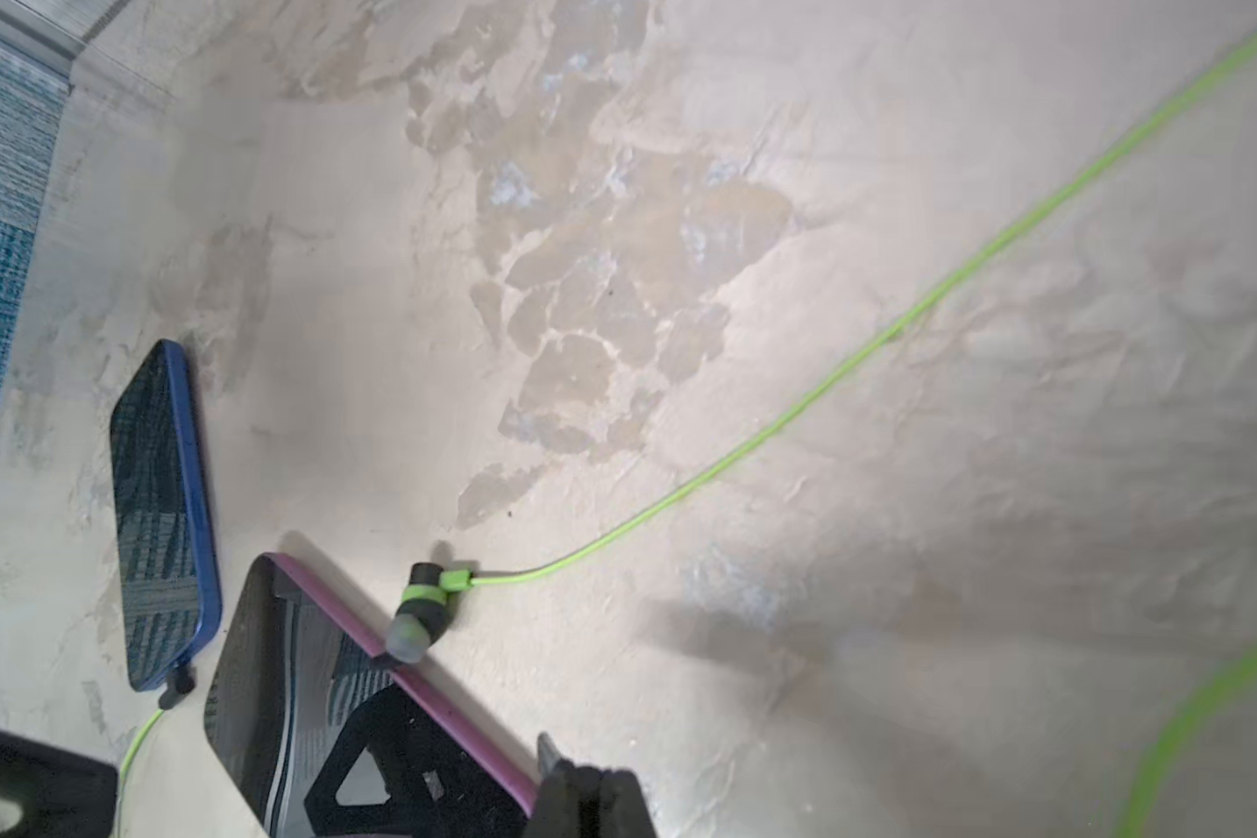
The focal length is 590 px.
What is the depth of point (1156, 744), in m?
0.090
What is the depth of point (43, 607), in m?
0.369
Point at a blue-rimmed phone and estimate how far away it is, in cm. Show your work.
Pixel: (167, 558)
Edges: (150, 351), (179, 698)
Apparent span = √((179 − 150)² + (698 − 351)²) = 348 px
True span ≈ 16.1 cm
Distance = focal length × true span ÷ apparent span = 590 × 16.1 ÷ 348 = 27.3 cm
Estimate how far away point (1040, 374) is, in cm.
10.4
